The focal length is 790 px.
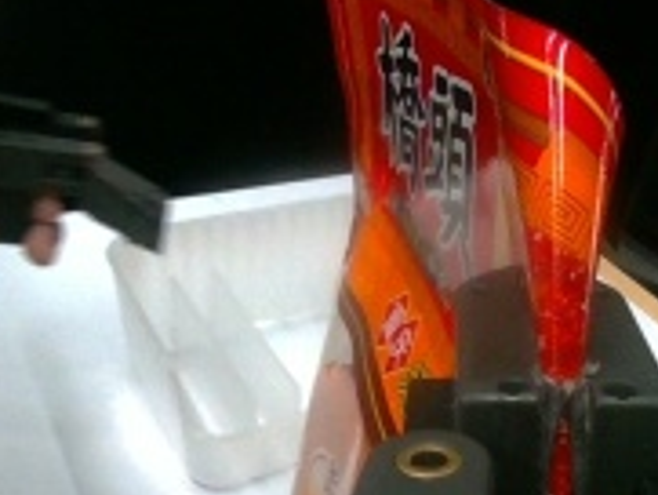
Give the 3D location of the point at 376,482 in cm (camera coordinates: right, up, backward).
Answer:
(0.4, -2.1, -6.8)

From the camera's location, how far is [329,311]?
0.593 metres

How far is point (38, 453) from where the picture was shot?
0.462 metres

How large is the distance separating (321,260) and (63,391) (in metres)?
0.186

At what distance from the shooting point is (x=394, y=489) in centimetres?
6.7

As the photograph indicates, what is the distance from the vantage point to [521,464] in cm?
7.6

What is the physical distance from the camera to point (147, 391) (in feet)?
1.593

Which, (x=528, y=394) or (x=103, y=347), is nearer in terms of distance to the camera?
(x=528, y=394)

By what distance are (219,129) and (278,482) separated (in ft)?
3.170

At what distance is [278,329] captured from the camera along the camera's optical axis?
1.875ft

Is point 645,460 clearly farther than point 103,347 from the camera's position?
No

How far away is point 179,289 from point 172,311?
1.8cm

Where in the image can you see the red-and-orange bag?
(456, 176)

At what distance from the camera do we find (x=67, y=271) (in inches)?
24.02

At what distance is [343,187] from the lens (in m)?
0.579

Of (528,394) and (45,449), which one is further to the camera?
(45,449)

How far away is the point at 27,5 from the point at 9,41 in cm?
5.8

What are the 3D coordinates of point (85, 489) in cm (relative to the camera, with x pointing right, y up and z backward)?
(-12.9, -13.1, -44.2)
